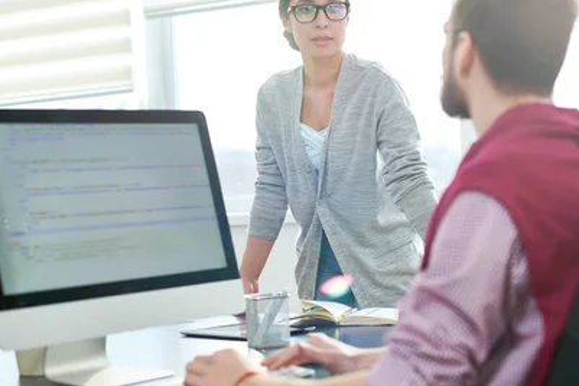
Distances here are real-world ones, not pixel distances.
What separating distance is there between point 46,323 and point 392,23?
2.42m

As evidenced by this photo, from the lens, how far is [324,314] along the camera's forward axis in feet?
6.49

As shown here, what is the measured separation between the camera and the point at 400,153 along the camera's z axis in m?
2.45

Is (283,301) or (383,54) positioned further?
(383,54)

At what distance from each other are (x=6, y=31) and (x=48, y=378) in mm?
2949

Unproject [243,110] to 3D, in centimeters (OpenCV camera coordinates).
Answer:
(-18, -32, 386)

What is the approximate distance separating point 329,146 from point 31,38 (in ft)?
6.80

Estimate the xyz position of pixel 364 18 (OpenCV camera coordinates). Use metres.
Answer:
(0.28, -0.64, 3.64)

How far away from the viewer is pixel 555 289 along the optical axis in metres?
1.08

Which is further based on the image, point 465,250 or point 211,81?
point 211,81

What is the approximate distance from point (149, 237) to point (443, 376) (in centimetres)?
67

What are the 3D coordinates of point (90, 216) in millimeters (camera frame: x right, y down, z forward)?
(-306, 35, 1530)

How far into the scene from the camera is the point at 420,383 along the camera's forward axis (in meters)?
1.07

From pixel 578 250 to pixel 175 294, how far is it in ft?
2.37

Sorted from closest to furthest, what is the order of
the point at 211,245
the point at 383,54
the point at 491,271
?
the point at 491,271 → the point at 211,245 → the point at 383,54

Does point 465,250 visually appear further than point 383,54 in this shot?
No

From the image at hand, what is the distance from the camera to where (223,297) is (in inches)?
66.2

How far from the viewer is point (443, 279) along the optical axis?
107 centimetres

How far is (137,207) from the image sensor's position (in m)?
1.59

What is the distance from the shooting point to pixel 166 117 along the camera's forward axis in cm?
168

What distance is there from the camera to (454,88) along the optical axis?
1303mm

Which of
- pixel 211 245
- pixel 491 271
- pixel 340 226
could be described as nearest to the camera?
pixel 491 271

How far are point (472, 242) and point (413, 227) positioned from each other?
56.8 inches
